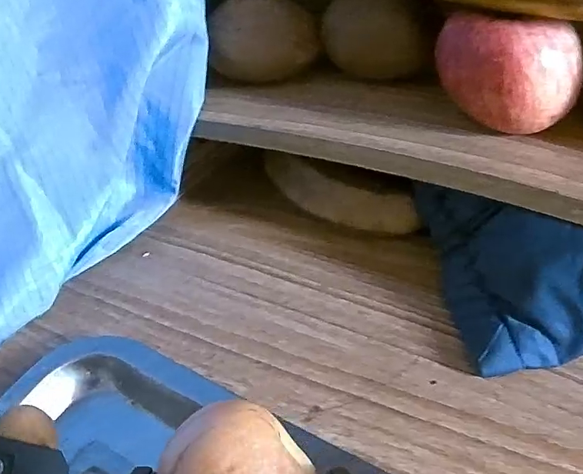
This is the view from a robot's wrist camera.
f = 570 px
Tell me which of the wooden shelf near 504,159 and the spot at 105,217 is more distant from the lens.
Answer:
spot at 105,217
Say the depth of the tray near 112,375. In metres, please. Leave out the unit.
Answer:
0.236
Give me the difference in range between the spot at 279,307 and the spot at 497,277, the first being farther. In metres, please. Leave out the unit.
Answer:
0.038
